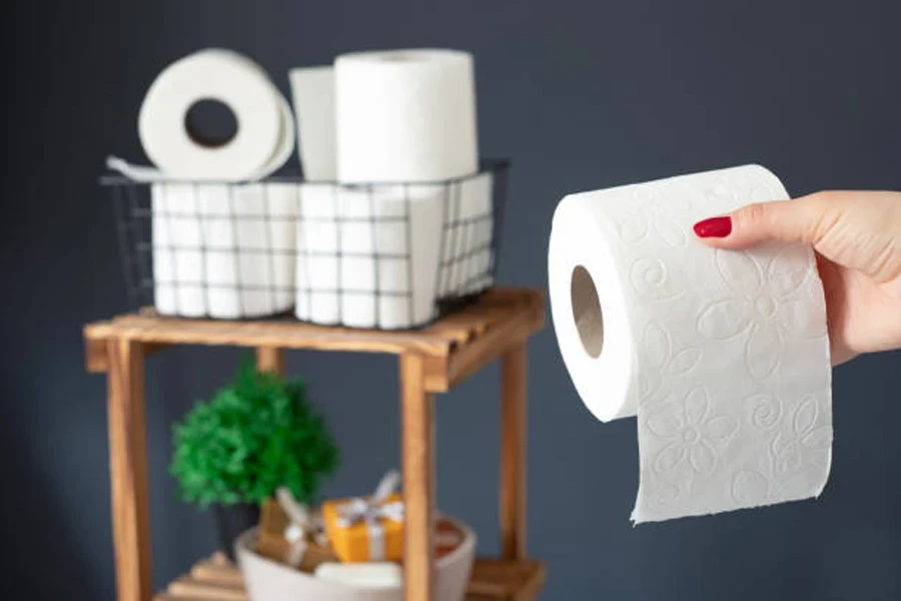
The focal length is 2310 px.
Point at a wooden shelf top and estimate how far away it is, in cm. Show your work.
Location: (432, 341)
Endpoints: (84, 337), (541, 325)
Span in the image = sqrt((541 - 84)^2 + (337 - 325)^2) = 457 px
Actual span ≈ 34.6 cm
Depth = focal length * actual span / span in the image = 2310 * 34.6 / 457 = 174.9 cm
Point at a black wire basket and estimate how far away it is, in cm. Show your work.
Location: (311, 247)
Endpoints: (122, 247), (498, 244)
Span in the image = sqrt((498 - 122)^2 + (247 - 244)^2) = 376 px
Actual span ≈ 28.5 cm
Depth = focal length * actual span / span in the image = 2310 * 28.5 / 376 = 175.1 cm
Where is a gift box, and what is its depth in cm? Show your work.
Location: (367, 524)
Endpoints: (334, 551), (400, 498)
Span in the image = sqrt((400 - 334)^2 + (551 - 498)^2) = 85 px
Actual span ≈ 6.7 cm
Depth = focal length * actual span / span in the image = 2310 * 6.7 / 85 = 182.1 cm
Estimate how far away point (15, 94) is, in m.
2.181
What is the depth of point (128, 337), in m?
1.778
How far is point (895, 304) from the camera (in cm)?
141.8
